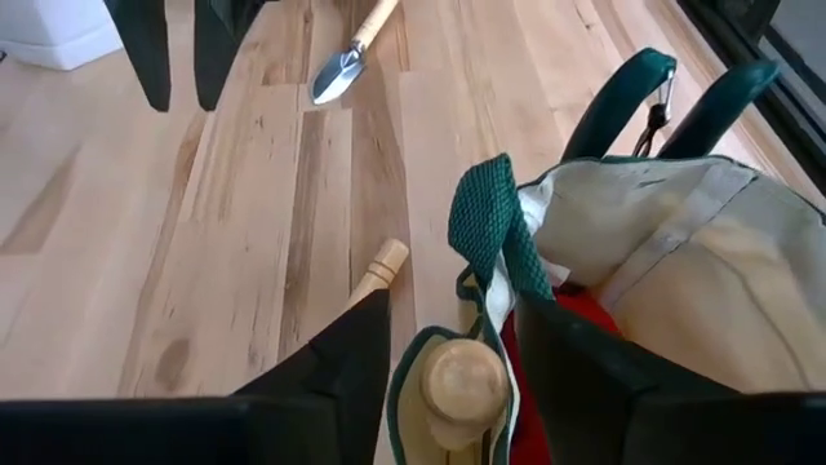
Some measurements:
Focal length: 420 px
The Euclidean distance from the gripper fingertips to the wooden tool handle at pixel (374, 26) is 39.9 cm.
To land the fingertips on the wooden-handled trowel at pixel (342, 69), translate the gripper 8.8 cm left, 6.2 cm up and 33.8 cm forward.
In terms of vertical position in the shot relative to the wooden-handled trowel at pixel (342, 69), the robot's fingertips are further down.
